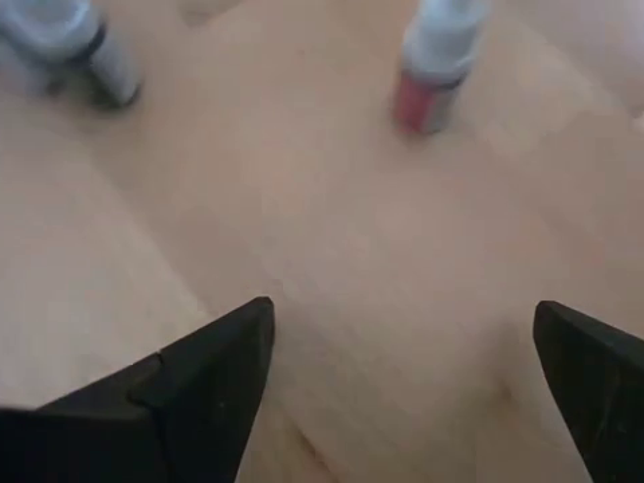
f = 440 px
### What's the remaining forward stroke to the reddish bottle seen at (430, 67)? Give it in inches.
0.6

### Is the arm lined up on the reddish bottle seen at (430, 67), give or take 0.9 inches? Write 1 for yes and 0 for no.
0

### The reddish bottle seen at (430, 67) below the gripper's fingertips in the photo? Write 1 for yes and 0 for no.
0

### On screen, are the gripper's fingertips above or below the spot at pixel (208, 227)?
below

